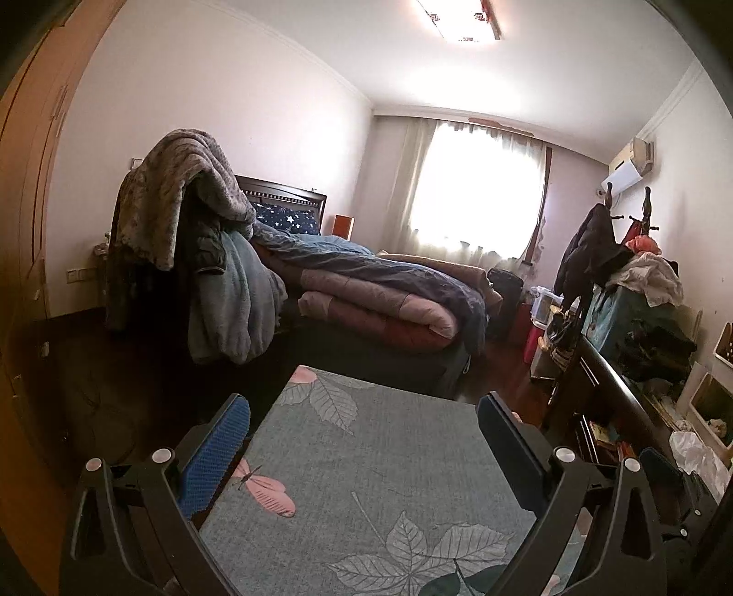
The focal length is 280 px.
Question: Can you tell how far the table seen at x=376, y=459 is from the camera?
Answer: approximately 0.42 meters

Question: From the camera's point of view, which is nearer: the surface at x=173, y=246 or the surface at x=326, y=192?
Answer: the surface at x=173, y=246

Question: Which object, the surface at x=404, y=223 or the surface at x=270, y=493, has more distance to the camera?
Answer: the surface at x=404, y=223

